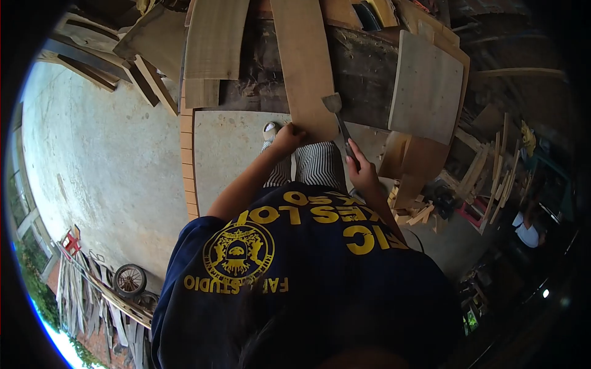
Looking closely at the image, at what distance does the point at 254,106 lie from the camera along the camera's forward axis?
46.9 cm

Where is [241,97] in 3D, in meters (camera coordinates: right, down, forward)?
(-0.150, -0.237, 0.454)

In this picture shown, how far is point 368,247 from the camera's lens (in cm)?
20.1

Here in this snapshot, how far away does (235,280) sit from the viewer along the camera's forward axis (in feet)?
0.55

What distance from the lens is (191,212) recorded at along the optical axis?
0.61 m

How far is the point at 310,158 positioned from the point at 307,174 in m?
0.11

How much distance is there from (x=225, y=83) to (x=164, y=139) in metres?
1.13

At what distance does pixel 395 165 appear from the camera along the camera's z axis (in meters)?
0.57

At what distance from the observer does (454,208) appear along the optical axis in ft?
5.26

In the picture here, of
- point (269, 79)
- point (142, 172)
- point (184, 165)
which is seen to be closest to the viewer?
point (269, 79)

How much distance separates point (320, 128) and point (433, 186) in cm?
142.3

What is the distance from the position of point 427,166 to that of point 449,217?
1844 mm

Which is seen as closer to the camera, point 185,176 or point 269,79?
point 269,79

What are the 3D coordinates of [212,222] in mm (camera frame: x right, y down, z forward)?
(-153, 68, 312)

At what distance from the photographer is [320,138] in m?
0.53

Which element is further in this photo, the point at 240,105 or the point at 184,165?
the point at 184,165

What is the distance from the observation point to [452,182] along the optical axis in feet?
3.79

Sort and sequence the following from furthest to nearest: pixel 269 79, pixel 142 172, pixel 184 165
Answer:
1. pixel 142 172
2. pixel 184 165
3. pixel 269 79

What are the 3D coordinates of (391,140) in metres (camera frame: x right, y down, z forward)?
(0.294, -0.140, 0.531)

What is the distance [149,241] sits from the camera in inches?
62.72

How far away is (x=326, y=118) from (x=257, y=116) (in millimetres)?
819

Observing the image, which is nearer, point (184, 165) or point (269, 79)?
point (269, 79)

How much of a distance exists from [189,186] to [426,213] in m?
2.03
